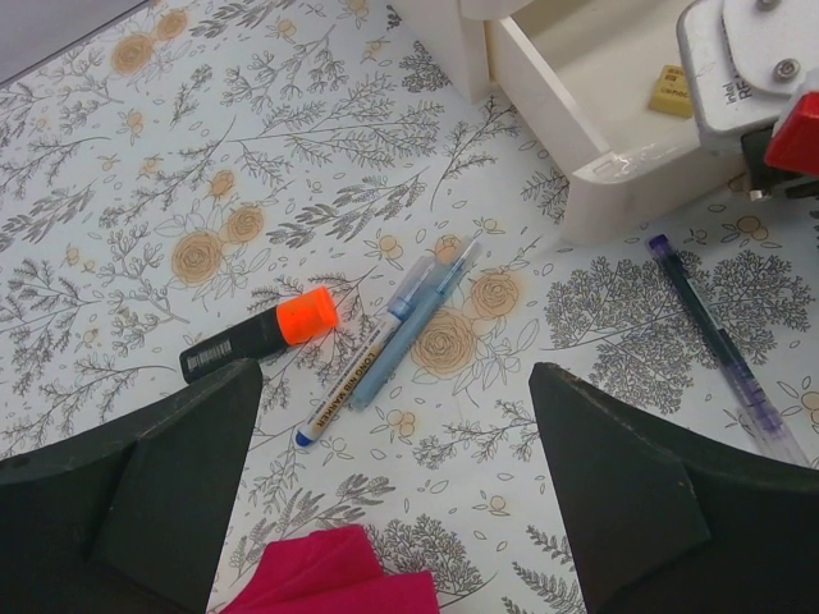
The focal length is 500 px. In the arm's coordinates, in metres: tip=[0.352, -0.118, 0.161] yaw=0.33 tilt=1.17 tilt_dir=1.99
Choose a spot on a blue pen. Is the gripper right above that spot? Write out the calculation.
Blue pen: pixel (437, 294)
Where the gripper would land: (449, 413)
Offset right in the image ≈ -0.005 m
Offset up in the image ≈ 0.066 m
Image right, in the arm's axes = (cos(yaw), sin(yaw)) = (cos(0.33), sin(0.33)) = (0.946, 0.324)
Image up, in the arm's axes = (-sin(yaw), cos(yaw)) = (-0.324, 0.946)
Move = offset right · image right + offset up · image up = -0.005 · (0.946, 0.324) + 0.066 · (-0.324, 0.946) = (-0.026, 0.061) m
Target = tip + move = (0.352, -0.118) + (-0.026, 0.061) = (0.326, -0.057) m
Distance to move = √((-0.026)² + 0.061²) = 0.066 m
Lined up (within 0.02 m)? 0.066 ≥ 0.02, so no
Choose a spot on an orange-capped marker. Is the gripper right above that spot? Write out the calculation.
Orange-capped marker: pixel (302, 319)
Where the gripper would land: (449, 413)
Offset right in the image ≈ -0.085 m
Offset up in the image ≈ 0.055 m
Image right, in the arm's axes = (cos(yaw), sin(yaw)) = (cos(0.33), sin(0.33)) = (0.946, 0.324)
Image up, in the arm's axes = (-sin(yaw), cos(yaw)) = (-0.324, 0.946)
Move = offset right · image right + offset up · image up = -0.085 · (0.946, 0.324) + 0.055 · (-0.324, 0.946) = (-0.098, 0.024) m
Target = tip + move = (0.352, -0.118) + (-0.098, 0.024) = (0.254, -0.094) m
Distance to move = √((-0.098)² + 0.024²) = 0.101 m
Lined up (within 0.02 m)? 0.101 ≥ 0.02, so no
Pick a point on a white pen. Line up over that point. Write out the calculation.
White pen: pixel (402, 306)
Where the gripper would land: (449, 413)
Offset right in the image ≈ -0.025 m
Offset up in the image ≈ 0.060 m
Image right, in the arm's axes = (cos(yaw), sin(yaw)) = (cos(0.33), sin(0.33)) = (0.946, 0.324)
Image up, in the arm's axes = (-sin(yaw), cos(yaw)) = (-0.324, 0.946)
Move = offset right · image right + offset up · image up = -0.025 · (0.946, 0.324) + 0.060 · (-0.324, 0.946) = (-0.043, 0.049) m
Target = tip + move = (0.352, -0.118) + (-0.043, 0.049) = (0.309, -0.069) m
Distance to move = √((-0.043)² + 0.049²) = 0.065 m
Lined up before moving (within 0.02 m)? 0.065 ≥ 0.02, so no
